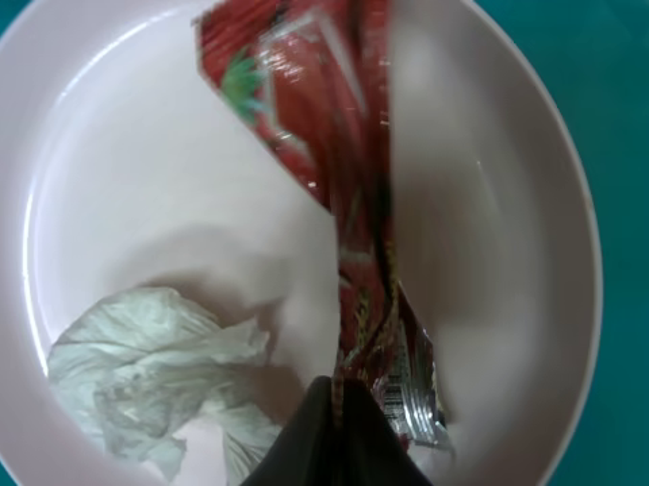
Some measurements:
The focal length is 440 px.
[request] Estimate how far from the lens the surface at 153,246 is.
Options: 6.0 centimetres | 13.3 centimetres | 8.9 centimetres | 4.0 centimetres
[reply] 13.3 centimetres
[request] Estimate how far from the lens the surface at 542,339 is.
Options: 10.9 centimetres | 5.8 centimetres
[reply] 10.9 centimetres
[request] Estimate how far from the lens the surface at 211,440 is.
Options: 6.7 centimetres | 26.7 centimetres | 13.4 centimetres
[reply] 13.4 centimetres
[request] Estimate how far from the lens the surface at 588,335 is.
Options: 5.3 centimetres | 18.6 centimetres | 10.0 centimetres
[reply] 10.0 centimetres
[request] Estimate how far from the lens the surface at 344,147 is.
Options: 17.3 centimetres | 11.2 centimetres
[reply] 11.2 centimetres
[request] Estimate how far from the lens the surface at 496,249 is.
Options: 7.1 centimetres | 2.8 centimetres | 4.4 centimetres | 11.3 centimetres
[reply] 11.3 centimetres
